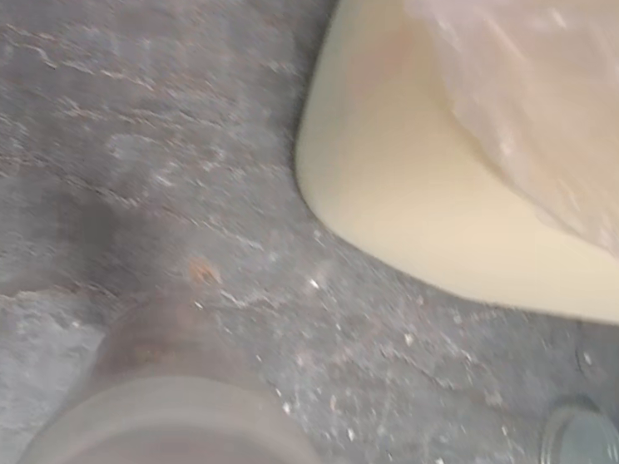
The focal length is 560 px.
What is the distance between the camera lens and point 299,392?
33.6 centimetres

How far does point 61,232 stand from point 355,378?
0.194 meters

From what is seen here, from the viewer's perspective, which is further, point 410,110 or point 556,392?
point 556,392

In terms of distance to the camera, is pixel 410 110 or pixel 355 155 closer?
pixel 410 110

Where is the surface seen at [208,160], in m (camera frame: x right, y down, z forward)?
(-0.058, -0.038, 0.308)

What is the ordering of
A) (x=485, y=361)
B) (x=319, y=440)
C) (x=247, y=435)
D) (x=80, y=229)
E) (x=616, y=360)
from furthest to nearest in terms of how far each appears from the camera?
(x=616, y=360), (x=485, y=361), (x=319, y=440), (x=80, y=229), (x=247, y=435)

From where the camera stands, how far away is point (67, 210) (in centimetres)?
26.3

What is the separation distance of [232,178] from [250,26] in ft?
0.284

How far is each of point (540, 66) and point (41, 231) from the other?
0.215 meters

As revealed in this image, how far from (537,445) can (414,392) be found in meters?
0.112

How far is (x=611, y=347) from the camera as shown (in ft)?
1.606

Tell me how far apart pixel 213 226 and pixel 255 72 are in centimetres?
9.0

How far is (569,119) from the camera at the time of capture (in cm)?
16.7

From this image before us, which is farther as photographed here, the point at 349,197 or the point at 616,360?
the point at 616,360

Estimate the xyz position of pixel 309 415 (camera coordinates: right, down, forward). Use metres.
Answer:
(-0.004, 0.098, 0.339)

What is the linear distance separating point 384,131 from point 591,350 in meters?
0.299

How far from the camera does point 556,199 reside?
18.3 centimetres

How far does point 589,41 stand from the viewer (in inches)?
5.98

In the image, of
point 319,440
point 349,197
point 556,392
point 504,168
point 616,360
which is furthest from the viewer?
point 616,360

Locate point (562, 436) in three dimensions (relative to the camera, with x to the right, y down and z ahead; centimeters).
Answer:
(16.6, 13.1, 45.4)

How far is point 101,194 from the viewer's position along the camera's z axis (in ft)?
0.896

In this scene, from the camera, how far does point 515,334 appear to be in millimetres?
435

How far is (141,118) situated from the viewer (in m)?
0.287
